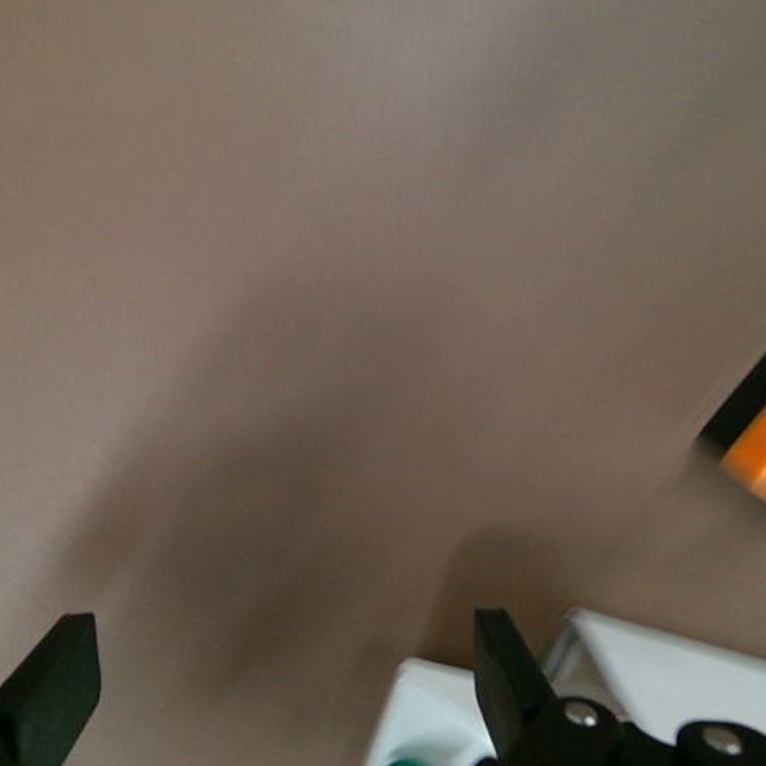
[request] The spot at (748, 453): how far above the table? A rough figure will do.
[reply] 4 cm
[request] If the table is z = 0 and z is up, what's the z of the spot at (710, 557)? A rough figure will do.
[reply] 0 cm
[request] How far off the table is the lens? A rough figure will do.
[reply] 38 cm
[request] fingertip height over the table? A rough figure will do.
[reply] 24 cm
